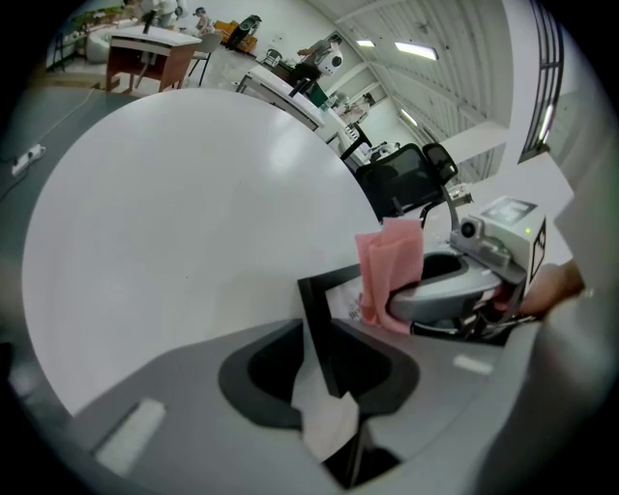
Report the depth value at the surface at (x=402, y=169). (in meters) Format: JSON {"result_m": 1.004}
The surface at (x=389, y=284) from the surface at (x=402, y=169), distance? (in meters) Format: JSON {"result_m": 1.304}
Between the surface at (x=389, y=284) and the surface at (x=386, y=185), which is nearer the lens? Format: JSON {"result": "surface at (x=389, y=284)"}
